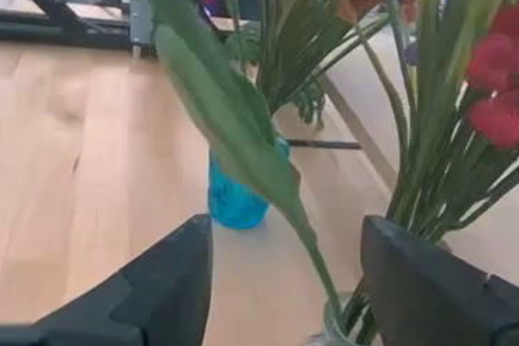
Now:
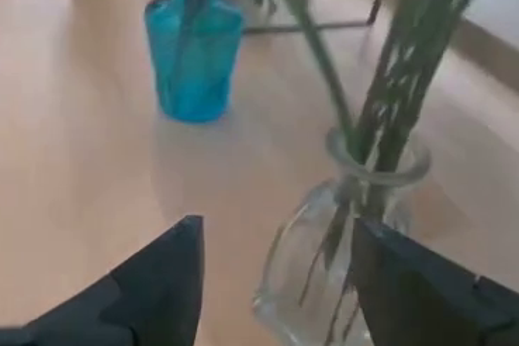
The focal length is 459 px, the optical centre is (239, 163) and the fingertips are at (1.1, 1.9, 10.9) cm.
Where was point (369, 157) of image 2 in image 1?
[353, 328]
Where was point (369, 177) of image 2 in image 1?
out of view
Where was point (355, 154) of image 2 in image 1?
[341, 326]
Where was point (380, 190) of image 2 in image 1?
out of view
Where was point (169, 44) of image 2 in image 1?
[225, 165]
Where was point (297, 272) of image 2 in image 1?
out of view
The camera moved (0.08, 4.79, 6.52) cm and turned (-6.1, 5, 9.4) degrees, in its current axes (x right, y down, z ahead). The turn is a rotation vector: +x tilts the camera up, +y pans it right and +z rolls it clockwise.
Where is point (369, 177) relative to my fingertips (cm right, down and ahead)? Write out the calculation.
Match in image 1: out of view, so can't triangulate
Depth ≈ 17.0 cm
Right of the camera = (x − centre x) × depth / focal length = (369 − 239) × 17.0 / 459 = 4.8 cm
Down from the camera = (y − centre y) × depth / focal length = (177 − 163) × 17.0 / 459 = 0.5 cm
From the fingertips = (right, down, depth) − fingertips = (4.8, 0.5, 17.0) − (1.1, 1.9, 10.9) = (3.7, -1.4, 6.1) cm
Between the fingers? no
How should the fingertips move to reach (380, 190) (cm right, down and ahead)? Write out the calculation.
Match in image 1: out of view, so can't triangulate
Depth ≈ 17.5 cm
Right of the camera = (x − centre x) × depth / focal length = (380 − 239) × 17.5 / 459 = 5.4 cm
Down from the camera = (y − centre y) × depth / focal length = (190 − 163) × 17.5 / 459 = 1.0 cm
From the fingertips = (right, down, depth) − fingertips = (5.4, 1.0, 17.5) − (1.1, 1.9, 10.9) = (4.3, -0.9, 6.6) cm
Between the fingers? no
